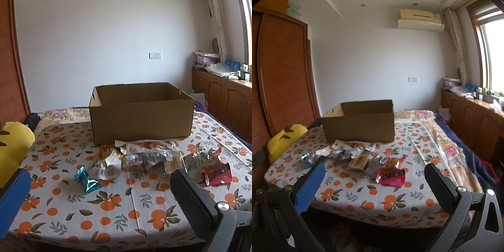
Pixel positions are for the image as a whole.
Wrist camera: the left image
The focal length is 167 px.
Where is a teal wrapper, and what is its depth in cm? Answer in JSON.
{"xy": [87, 180], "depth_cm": 33.7}
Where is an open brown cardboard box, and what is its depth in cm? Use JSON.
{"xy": [140, 116], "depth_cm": 44.7}
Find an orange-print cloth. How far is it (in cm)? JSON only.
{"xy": [102, 203], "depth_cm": 29.6}
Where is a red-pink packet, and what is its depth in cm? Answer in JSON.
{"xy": [218, 173], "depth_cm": 29.9}
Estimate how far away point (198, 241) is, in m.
0.22
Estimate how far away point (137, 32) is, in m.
1.94
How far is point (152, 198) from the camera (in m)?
0.29
